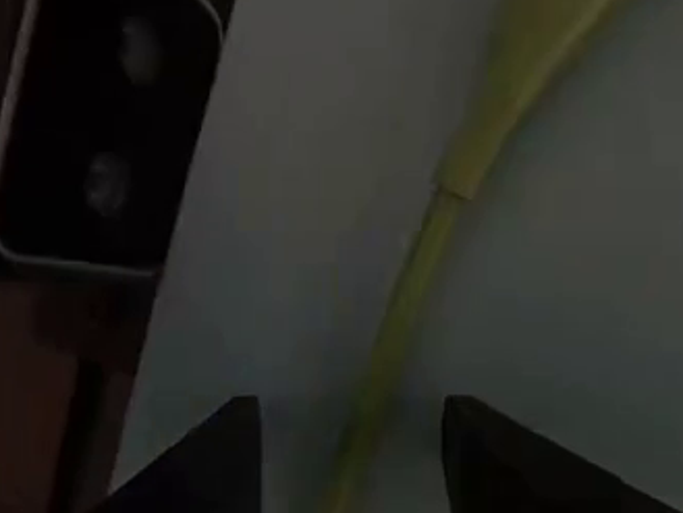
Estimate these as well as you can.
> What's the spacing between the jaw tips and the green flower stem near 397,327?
1.7 cm
